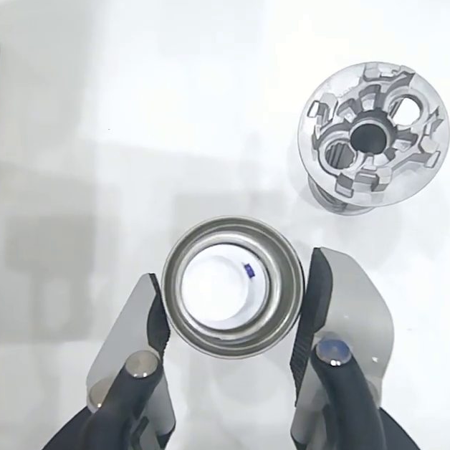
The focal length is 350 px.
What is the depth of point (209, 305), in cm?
9.5
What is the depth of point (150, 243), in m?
0.203
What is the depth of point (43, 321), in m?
0.213
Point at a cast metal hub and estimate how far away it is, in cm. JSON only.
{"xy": [392, 165], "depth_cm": 13.4}
